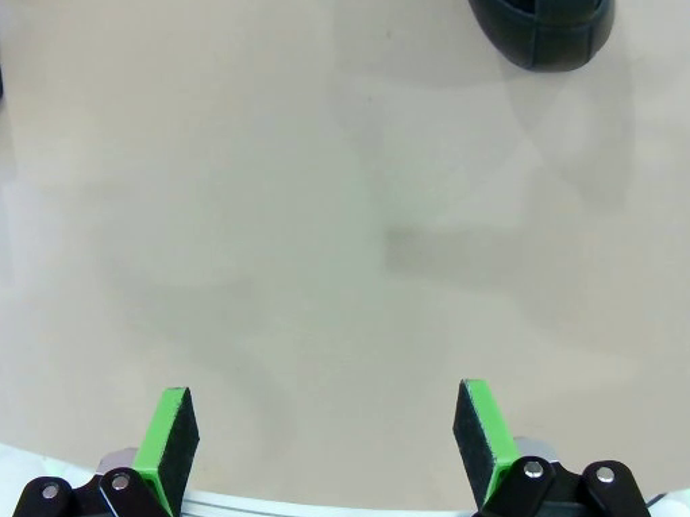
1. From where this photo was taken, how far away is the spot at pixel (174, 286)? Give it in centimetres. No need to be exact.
I'd estimate 36 cm.
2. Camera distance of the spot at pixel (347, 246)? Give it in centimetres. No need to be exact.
Close to 31 cm.
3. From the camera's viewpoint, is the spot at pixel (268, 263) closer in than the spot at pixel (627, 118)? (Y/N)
N
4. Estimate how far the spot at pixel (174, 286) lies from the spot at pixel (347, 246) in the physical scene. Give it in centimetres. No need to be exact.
The distance is about 14 cm.
